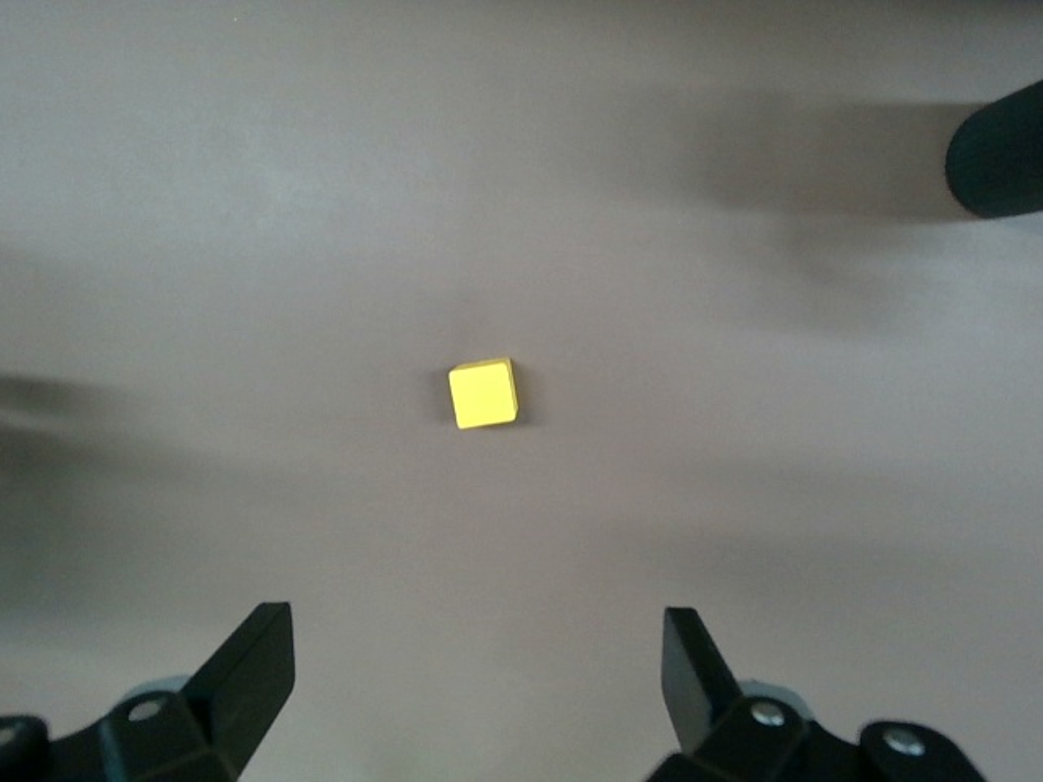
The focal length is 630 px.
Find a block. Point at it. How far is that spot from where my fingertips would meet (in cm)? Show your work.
Where the fingertips would meet: at (484, 623), depth ≈ 16.4 cm
Block: at (484, 393), depth ≈ 52.6 cm
Ahead = object depth − fingertip depth = 52.6 − 16.4 = 36.2 cm
Right of the fingertips ≈ -2.3 cm
Down from the fingertips ≈ -6.0 cm
Straight-line distance = √(ahead² + right² + down²) = √(36.2² + (-2.3)² + (-6.0)²) = 36.8 cm
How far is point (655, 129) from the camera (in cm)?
53.5
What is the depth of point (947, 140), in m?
0.528
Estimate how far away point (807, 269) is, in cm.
54.9
